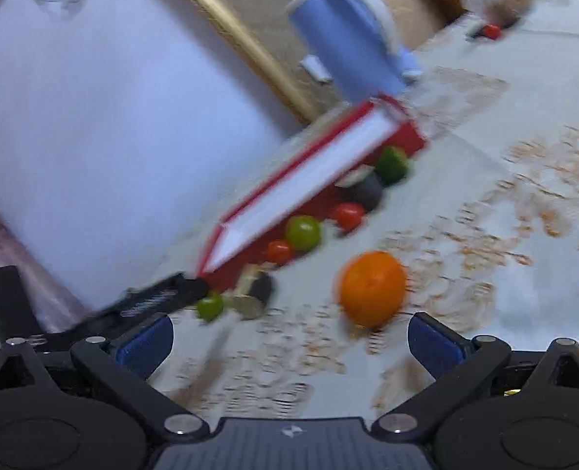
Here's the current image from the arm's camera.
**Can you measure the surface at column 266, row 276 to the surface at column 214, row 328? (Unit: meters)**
Going straight from the surface at column 266, row 276 to the surface at column 214, row 328 covers 0.093 m.

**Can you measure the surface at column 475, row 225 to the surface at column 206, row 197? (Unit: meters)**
Going straight from the surface at column 475, row 225 to the surface at column 206, row 197 covers 1.192 m.

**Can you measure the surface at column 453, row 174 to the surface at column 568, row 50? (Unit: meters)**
Going straight from the surface at column 453, row 174 to the surface at column 568, row 50 covers 0.206 m.

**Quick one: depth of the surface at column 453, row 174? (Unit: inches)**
The range from the camera to the surface at column 453, row 174 is 10.5 in.

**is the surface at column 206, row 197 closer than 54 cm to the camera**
no

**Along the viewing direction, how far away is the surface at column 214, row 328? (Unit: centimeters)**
The camera sees the surface at column 214, row 328 at a depth of 37.4 cm.

